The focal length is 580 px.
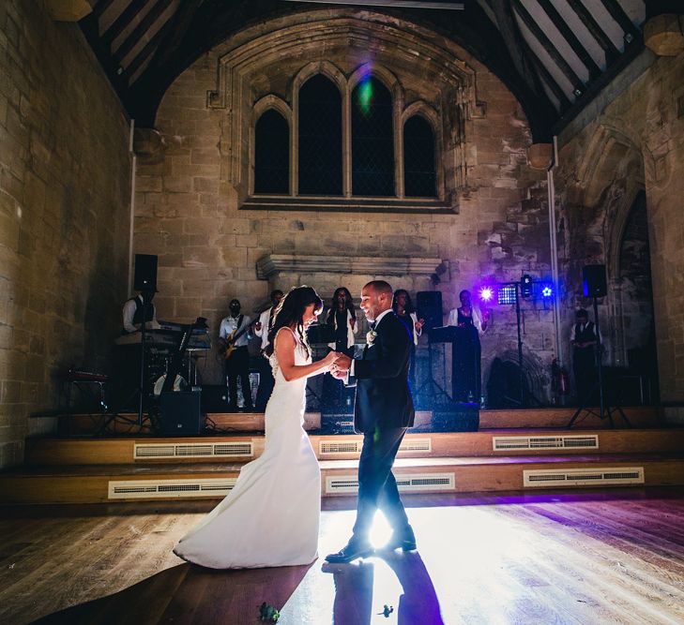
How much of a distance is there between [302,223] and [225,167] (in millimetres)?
1495

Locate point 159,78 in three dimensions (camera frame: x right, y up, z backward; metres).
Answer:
(-2.78, 3.59, -8.94)

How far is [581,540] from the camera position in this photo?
3379 mm

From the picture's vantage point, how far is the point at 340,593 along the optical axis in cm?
255

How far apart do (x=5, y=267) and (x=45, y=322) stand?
0.96 meters

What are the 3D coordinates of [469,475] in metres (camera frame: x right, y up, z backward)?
(1.09, -1.39, -4.99)

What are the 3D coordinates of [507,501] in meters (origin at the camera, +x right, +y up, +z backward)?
(1.28, -1.47, -4.54)

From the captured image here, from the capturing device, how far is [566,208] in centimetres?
927

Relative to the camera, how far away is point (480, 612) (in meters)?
2.32

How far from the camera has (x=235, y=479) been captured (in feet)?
15.7

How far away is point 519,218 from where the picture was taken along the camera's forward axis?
9547 millimetres

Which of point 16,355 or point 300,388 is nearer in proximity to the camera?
point 300,388

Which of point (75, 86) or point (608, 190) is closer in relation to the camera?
point (75, 86)

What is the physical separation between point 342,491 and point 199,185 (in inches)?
234

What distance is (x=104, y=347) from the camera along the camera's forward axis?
778 cm

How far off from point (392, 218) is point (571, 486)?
17.8ft

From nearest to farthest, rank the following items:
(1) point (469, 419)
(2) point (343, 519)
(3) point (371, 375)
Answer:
(3) point (371, 375), (2) point (343, 519), (1) point (469, 419)

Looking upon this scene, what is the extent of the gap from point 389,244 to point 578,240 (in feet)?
9.66

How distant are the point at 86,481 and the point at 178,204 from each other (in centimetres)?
532

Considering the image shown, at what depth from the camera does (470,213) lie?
950cm

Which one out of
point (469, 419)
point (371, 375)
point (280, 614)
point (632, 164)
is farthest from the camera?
point (632, 164)

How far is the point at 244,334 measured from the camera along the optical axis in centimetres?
765

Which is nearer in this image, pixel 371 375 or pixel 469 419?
pixel 371 375
